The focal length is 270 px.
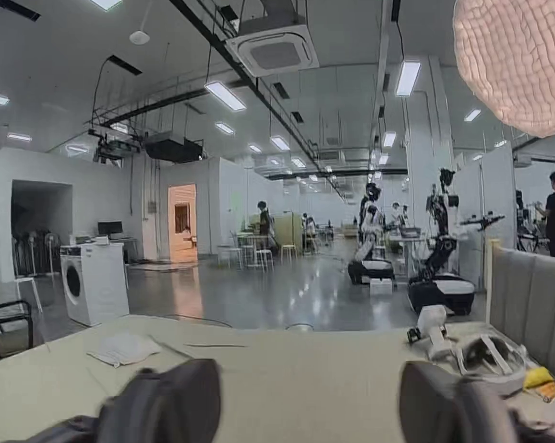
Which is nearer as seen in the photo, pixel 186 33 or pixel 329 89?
pixel 186 33

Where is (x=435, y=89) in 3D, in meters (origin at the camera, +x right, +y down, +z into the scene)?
(3.736, -3.341, 5.441)

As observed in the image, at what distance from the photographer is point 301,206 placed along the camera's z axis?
327.99 inches

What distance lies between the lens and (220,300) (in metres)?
3.61

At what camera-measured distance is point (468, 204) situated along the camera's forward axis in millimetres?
3314

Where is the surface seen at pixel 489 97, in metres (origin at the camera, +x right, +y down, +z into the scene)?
(1.051, -0.675, 1.017)

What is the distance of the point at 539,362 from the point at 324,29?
643.4 cm

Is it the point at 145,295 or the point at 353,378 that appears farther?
the point at 145,295

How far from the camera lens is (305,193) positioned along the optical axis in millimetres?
8345

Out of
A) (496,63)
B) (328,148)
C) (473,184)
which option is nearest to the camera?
(496,63)

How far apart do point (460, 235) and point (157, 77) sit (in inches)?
304.41

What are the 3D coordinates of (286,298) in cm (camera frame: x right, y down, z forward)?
(11.3, 103.0, 353.4)

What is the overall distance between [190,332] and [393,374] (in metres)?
0.91

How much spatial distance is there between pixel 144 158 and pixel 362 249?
699.8cm

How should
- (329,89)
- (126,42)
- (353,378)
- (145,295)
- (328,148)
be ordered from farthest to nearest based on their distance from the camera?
(328,148) > (329,89) > (126,42) > (145,295) > (353,378)

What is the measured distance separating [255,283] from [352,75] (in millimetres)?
5986

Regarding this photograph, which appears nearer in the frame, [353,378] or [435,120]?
[353,378]

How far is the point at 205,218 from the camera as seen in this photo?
789.0 centimetres

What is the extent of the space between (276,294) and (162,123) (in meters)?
6.97

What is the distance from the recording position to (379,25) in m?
4.57

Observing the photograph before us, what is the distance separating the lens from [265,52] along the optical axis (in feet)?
10.49

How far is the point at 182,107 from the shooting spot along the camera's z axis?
814.2cm

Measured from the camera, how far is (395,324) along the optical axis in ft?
7.43
